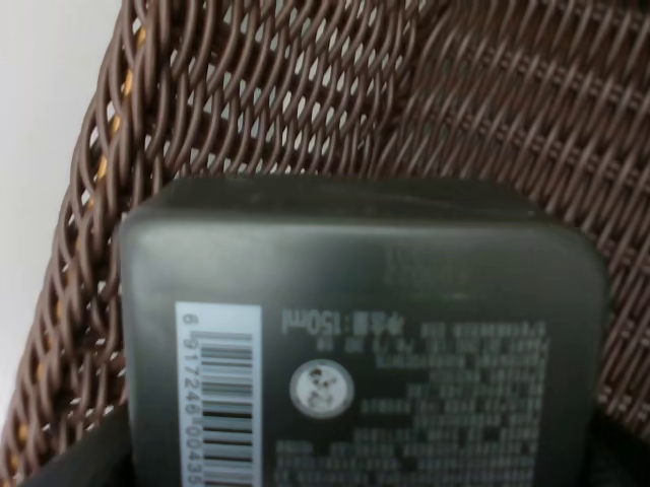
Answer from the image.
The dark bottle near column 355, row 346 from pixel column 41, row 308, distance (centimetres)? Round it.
approx 13 cm
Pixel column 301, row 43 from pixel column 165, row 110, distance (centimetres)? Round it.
approx 5 cm
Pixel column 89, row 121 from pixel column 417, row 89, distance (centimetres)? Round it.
approx 10 cm
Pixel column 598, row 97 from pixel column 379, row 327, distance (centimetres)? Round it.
approx 14 cm
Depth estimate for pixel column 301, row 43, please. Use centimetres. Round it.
Approximately 18 cm.
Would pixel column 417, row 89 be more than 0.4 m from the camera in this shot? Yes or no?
No
